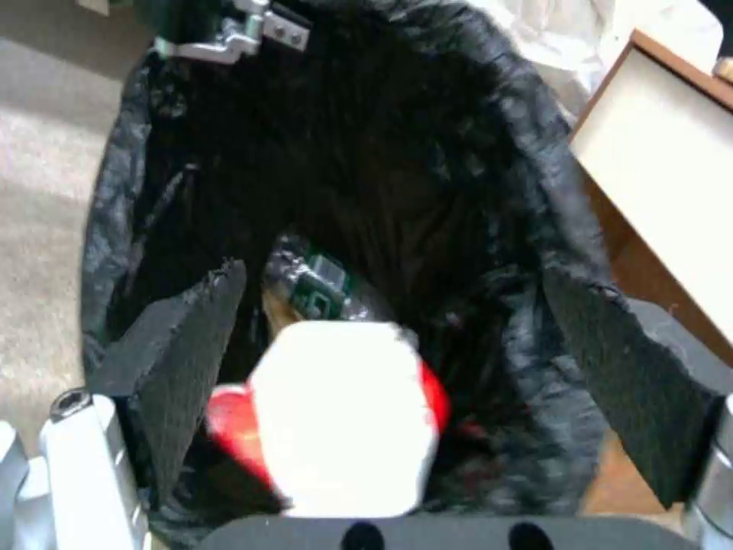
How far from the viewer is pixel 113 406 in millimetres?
68

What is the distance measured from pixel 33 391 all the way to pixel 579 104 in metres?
0.882

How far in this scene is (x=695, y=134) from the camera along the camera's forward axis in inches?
19.79

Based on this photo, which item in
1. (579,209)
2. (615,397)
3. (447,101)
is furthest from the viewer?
(447,101)

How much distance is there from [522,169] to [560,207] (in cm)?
2.6

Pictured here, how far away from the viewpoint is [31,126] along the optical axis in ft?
1.721

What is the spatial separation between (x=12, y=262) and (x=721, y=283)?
83.4 centimetres

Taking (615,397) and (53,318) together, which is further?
(53,318)

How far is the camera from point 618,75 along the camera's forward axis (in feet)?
2.033

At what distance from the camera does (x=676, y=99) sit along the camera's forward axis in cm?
53.0

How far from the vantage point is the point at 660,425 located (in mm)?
79

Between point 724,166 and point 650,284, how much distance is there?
406 millimetres

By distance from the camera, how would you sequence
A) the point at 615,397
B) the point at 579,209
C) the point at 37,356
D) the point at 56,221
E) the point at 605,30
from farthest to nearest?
the point at 605,30 → the point at 56,221 → the point at 37,356 → the point at 579,209 → the point at 615,397

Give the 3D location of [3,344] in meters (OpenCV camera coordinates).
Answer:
(-0.362, 0.050, 0.368)

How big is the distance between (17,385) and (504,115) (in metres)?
0.458

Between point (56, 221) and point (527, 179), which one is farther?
point (56, 221)

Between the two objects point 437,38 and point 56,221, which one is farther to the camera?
point 56,221

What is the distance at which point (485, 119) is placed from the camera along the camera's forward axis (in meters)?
0.216

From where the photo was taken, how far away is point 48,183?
1.599 feet

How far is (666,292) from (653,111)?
364 mm

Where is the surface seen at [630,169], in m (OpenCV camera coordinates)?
(0.413, -0.127, 0.578)

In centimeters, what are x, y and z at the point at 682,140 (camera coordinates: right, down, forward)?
(44.2, -14.3, 51.5)

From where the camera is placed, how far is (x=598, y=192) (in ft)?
2.447
